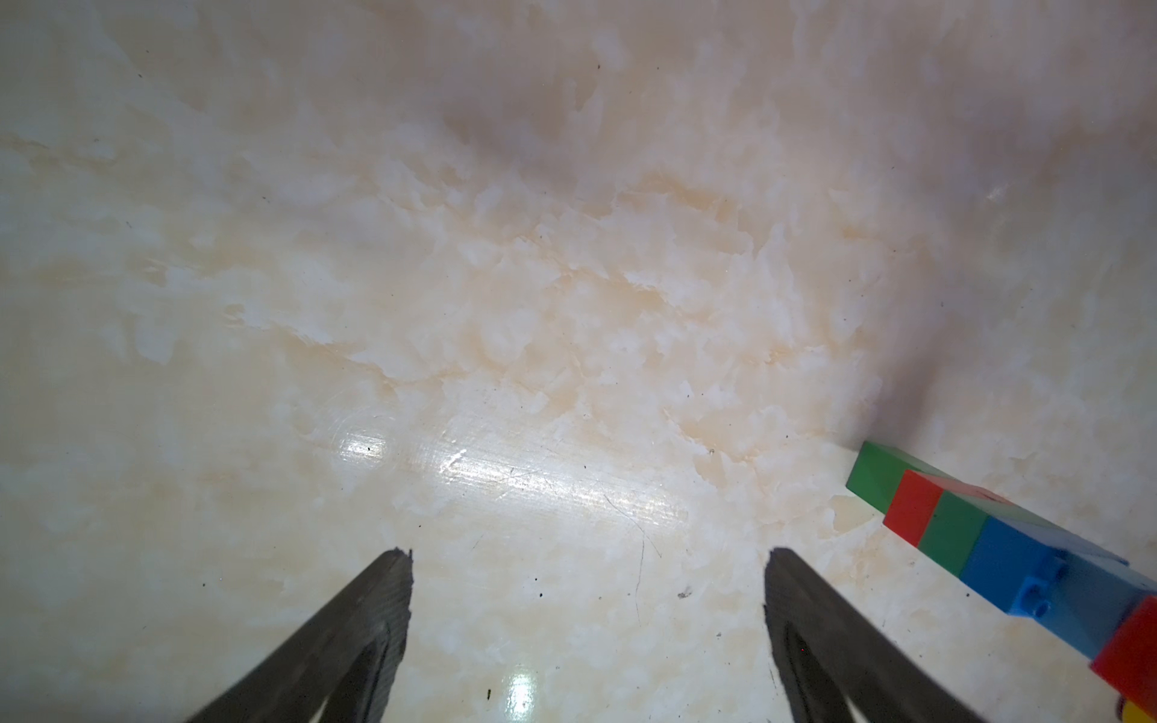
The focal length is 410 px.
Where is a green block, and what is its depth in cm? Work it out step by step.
Location: (881, 465)
Edge pixels: (882, 512), (910, 455)
Size in the image = √((910 - 882)² + (512 - 455)²) = 64 px
Actual size ≈ 3.4 cm
Depth = focal length × actual size / size in the image = 410 × 3.4 / 64 = 21.8 cm
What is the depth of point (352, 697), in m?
0.081
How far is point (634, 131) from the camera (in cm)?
18.3
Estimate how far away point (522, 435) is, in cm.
20.3
